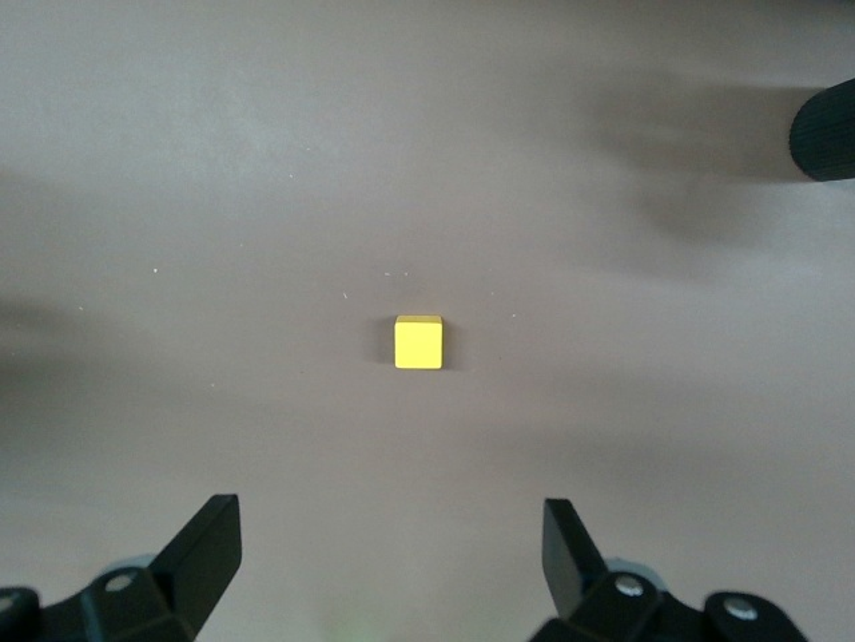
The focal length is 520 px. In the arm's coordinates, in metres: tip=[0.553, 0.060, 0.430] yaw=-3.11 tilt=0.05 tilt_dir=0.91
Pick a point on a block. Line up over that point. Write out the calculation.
Block: pixel (417, 341)
Spot straight below the gripper: (428, 323)
Error right in the image ~ -0.012 m
Error up in the image ~ -0.019 m
Image right, in the arm's axes = (cos(yaw), sin(yaw)) = (cos(-3.11), sin(-3.11)) = (-1.000, -0.032)
Image up, in the arm's axes = (-sin(yaw), cos(yaw)) = (0.032, -1.000)
Move = error right * image right + error up * image up = -0.012 * (-1.000, -0.032) + (-0.019) * (0.032, -1.000) = (0.011, 0.019) m
New position = tip + move = (0.553, 0.060) + (0.011, 0.019) = (0.564, 0.079) m
Distance to move = sqrt(0.011**2 + 0.019**2) = 0.022 m
Lined up before the move (within 0.02 m)? 0.022 >= 0.02, so no
